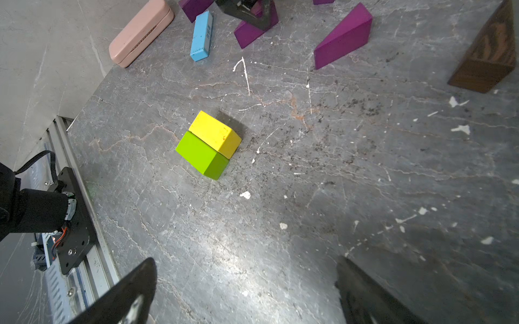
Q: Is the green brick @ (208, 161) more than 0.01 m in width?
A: yes
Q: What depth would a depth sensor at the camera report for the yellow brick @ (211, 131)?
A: The depth is 0.216 m.
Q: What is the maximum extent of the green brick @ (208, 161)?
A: Maybe 0.065 m.
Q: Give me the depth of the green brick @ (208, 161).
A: I'd say 0.205 m.
